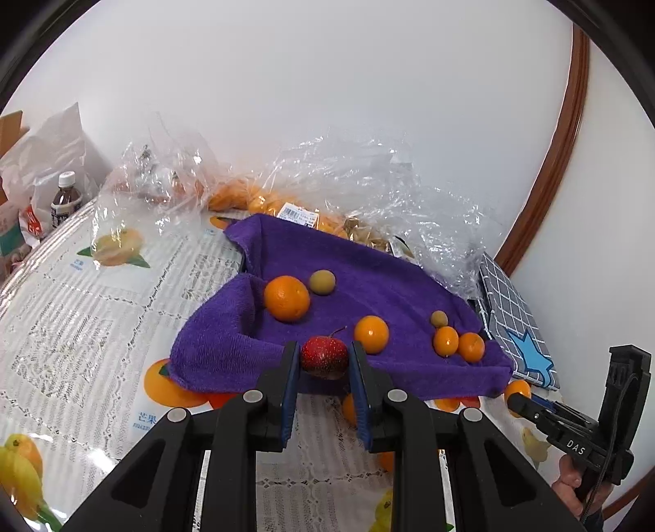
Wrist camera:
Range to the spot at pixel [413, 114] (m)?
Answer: 0.401 m
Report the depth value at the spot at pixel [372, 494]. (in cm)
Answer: 12.1 cm
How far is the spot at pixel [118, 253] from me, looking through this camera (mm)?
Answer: 182 mm
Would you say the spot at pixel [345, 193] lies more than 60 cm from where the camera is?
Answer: no
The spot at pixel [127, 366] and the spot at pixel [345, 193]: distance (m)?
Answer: 0.403 m
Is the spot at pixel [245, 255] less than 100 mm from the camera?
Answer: no
